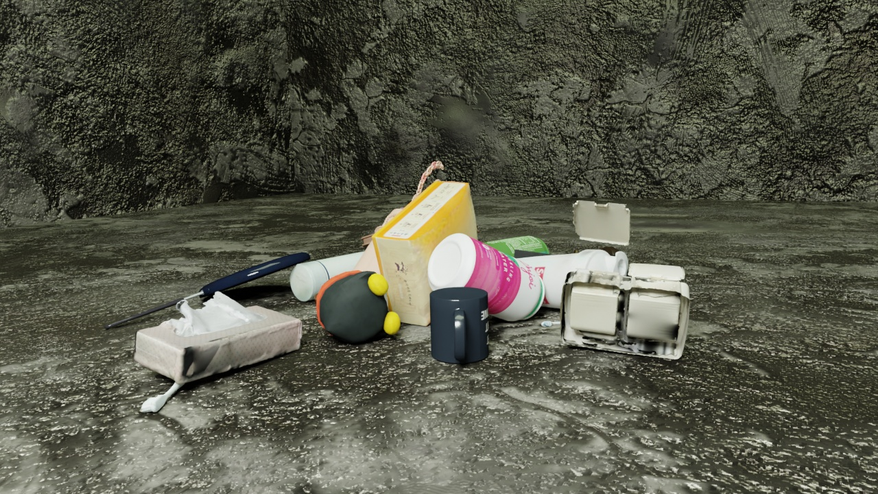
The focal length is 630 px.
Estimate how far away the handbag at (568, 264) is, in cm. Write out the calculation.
Edges: (528, 264), (625, 253)
Physical span: about 16.9 cm
Apparent span = sqrt((625 - 528)^2 + (264 - 253)^2) = 98 px
Depth = focal length * physical span / apparent span = 630 * 16.9 / 98 = 108.6 cm
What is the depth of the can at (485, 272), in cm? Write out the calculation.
Edges: (430, 255), (542, 303)
Physical span: about 17.0 cm
Apparent span = sqrt((542 - 430)^2 + (303 - 255)^2) = 122 px
Depth = focal length * physical span / apparent span = 630 * 17.0 / 122 = 87.8 cm
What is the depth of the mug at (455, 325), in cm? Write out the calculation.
Edges: (459, 287), (459, 363)
Physical span: about 9.2 cm
Apparent span = 363 - 287 = 76 px
Depth = focal length * physical span / apparent span = 630 * 9.2 / 76 = 76.3 cm
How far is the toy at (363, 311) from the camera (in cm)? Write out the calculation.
Edges: (317, 319), (400, 319)
Physical span: about 11.3 cm
Apparent span = 400 - 317 = 83 px
Depth = focal length * physical span / apparent span = 630 * 11.3 / 83 = 85.8 cm
